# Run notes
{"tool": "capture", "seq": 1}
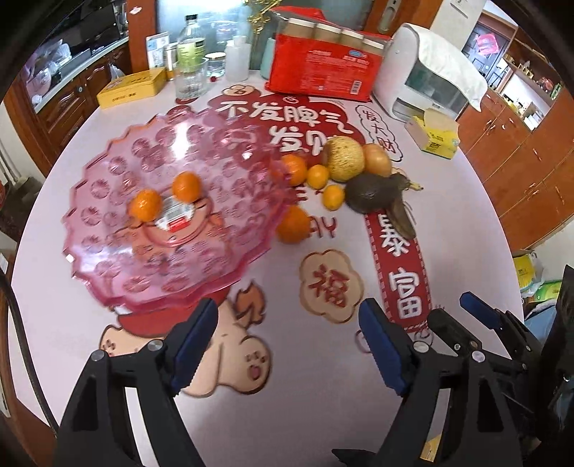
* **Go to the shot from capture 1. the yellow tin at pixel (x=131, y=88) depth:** 34.1 centimetres.
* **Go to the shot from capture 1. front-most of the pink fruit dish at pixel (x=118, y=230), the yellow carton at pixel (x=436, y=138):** The pink fruit dish.
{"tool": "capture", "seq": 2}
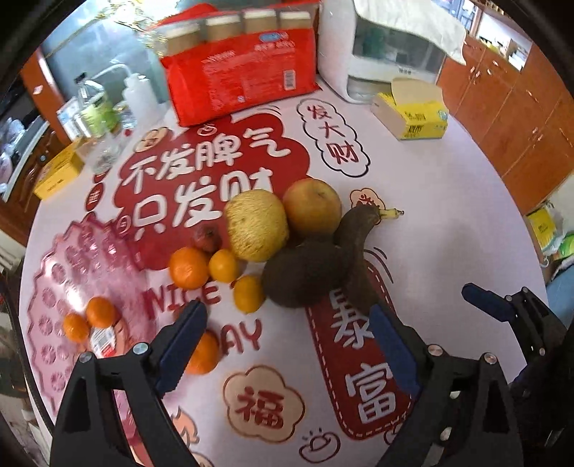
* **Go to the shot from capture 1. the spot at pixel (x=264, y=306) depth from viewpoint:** 23.6 centimetres.
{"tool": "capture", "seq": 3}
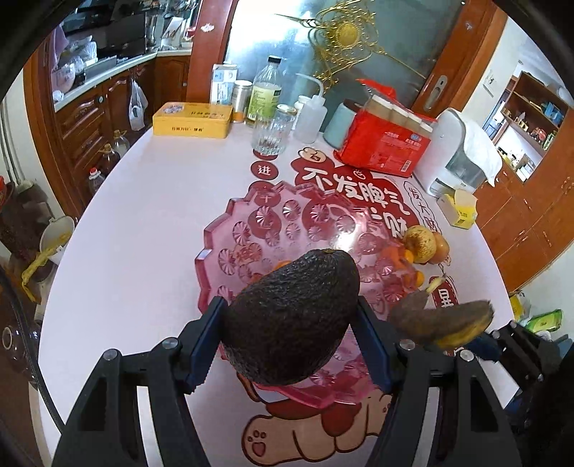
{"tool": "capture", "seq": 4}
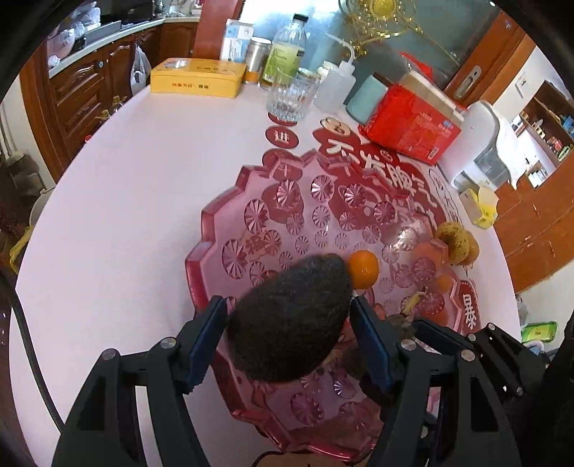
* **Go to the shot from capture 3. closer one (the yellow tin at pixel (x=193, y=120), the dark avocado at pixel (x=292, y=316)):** The dark avocado.
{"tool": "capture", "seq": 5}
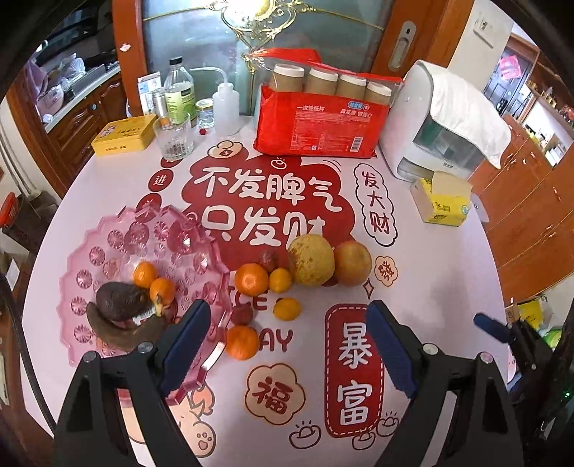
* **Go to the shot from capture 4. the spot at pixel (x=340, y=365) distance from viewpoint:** 17.2 centimetres.
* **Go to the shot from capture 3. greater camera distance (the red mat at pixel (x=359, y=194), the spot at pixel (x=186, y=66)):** The spot at pixel (x=186, y=66).
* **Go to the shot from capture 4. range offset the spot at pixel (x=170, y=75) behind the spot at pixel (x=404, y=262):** 3.8 centimetres.
